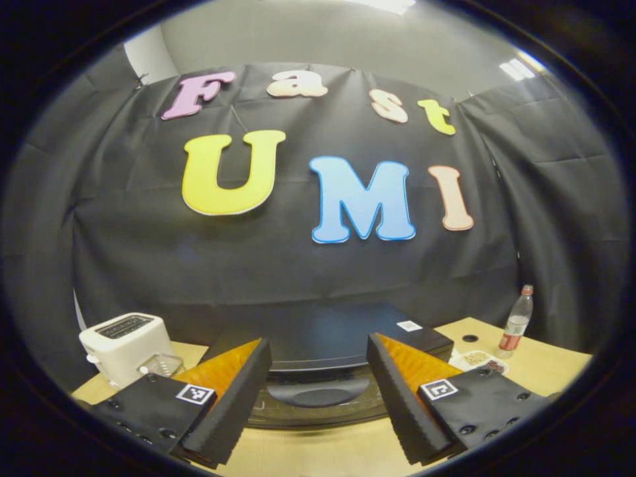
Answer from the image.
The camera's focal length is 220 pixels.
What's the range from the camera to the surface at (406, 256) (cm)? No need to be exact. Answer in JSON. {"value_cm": 66}
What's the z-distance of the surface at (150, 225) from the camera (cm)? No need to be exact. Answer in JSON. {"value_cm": 51}
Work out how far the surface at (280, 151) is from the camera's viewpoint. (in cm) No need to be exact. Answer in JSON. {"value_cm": 64}
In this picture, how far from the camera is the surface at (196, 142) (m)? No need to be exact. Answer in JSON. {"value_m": 0.58}
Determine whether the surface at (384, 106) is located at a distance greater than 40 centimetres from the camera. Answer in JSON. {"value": true}
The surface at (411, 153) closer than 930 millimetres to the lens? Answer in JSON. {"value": true}
